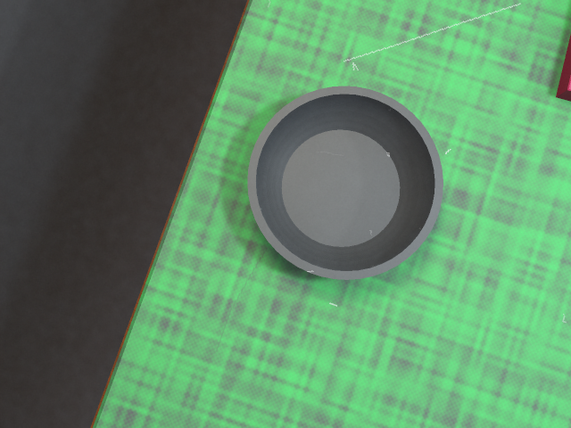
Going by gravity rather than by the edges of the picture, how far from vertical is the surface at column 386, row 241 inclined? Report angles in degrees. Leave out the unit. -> 40
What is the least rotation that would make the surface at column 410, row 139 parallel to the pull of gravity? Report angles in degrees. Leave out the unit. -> 25
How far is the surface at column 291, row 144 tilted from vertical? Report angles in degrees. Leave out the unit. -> 43
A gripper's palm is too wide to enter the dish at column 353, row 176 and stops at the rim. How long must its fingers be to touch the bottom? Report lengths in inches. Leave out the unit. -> 0.8
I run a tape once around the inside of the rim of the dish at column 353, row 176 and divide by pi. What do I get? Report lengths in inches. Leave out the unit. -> 3.2
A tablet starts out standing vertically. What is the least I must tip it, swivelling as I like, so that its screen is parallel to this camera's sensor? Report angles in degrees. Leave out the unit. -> 84
